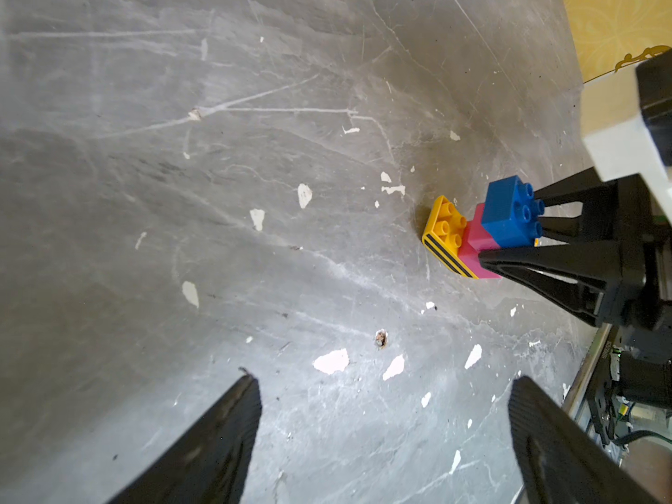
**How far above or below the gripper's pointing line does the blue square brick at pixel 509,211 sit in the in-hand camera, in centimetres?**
Up 0.6 cm

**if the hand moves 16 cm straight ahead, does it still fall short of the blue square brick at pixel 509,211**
No

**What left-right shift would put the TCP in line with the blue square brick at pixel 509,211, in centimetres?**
Right 7.8 cm

